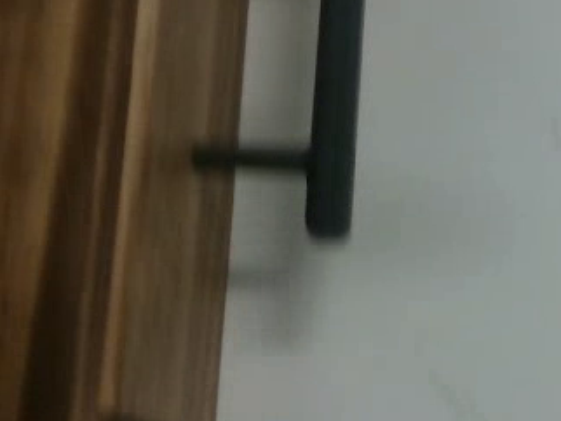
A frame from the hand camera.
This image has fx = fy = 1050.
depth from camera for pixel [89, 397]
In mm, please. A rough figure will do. Around 275 millimeters.
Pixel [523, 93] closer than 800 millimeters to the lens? yes
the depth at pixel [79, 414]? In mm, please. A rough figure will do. Around 272 millimeters.
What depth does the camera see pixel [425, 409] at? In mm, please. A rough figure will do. It's 384 millimeters away.
